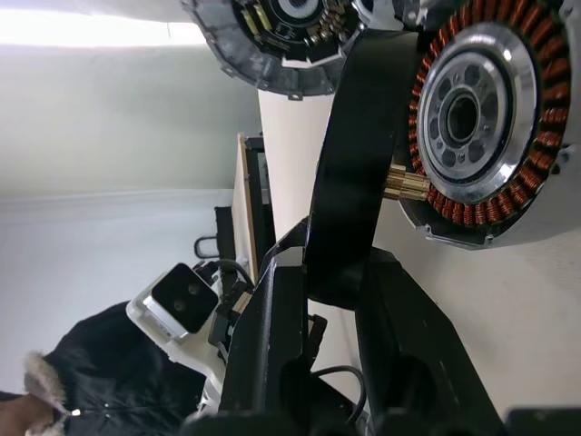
which farther the dark jacket at pixel (92, 364) vs the housing at pixel (472, 119): the dark jacket
pixel (323, 91) distance from viewpoint: 174 mm
pixel (363, 318) distance to camera: 81 mm
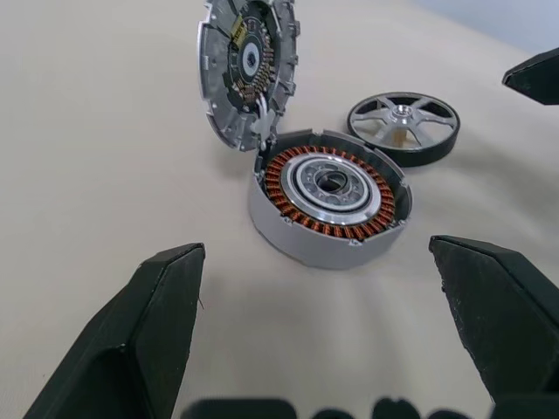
which farther pixel (344, 227) vs the spoked rotor at pixel (403, 127): the spoked rotor at pixel (403, 127)
the motor housing at pixel (328, 196) distance from viewpoint: 188 mm
pixel (329, 272) distance to camera: 185 mm
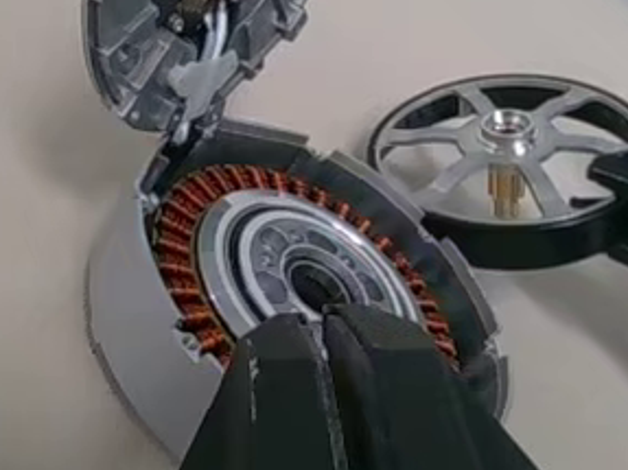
which farther the silver spoked rotor at pixel (513, 147) vs the copper-wound round motor housing at pixel (287, 285): the silver spoked rotor
pixel (117, 298) distance from viewpoint: 163 mm
pixel (572, 241) distance to camera: 238 mm
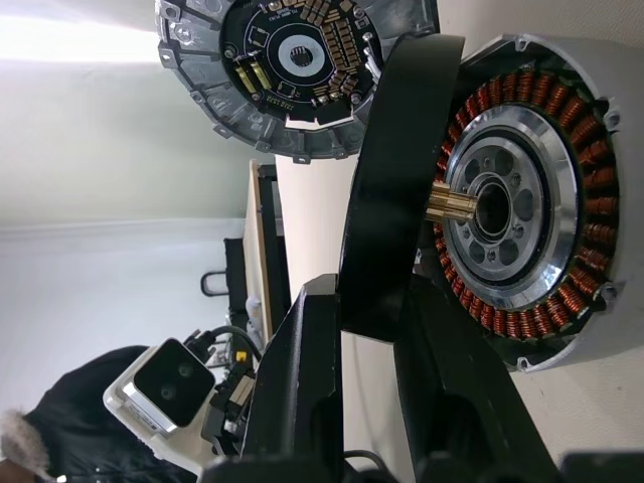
which farther pixel (545, 191) vs pixel (386, 158): pixel (545, 191)
pixel (542, 58) distance from viewpoint: 97 mm
the motor housing at pixel (523, 192) distance to camera: 107 mm
